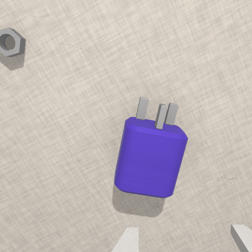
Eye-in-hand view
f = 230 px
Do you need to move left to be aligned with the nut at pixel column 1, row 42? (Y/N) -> Y
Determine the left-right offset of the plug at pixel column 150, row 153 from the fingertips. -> It's 0.4 in left.
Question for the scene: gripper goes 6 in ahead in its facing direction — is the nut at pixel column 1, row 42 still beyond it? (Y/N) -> N
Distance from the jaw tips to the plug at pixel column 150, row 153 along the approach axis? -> 2.3 in.
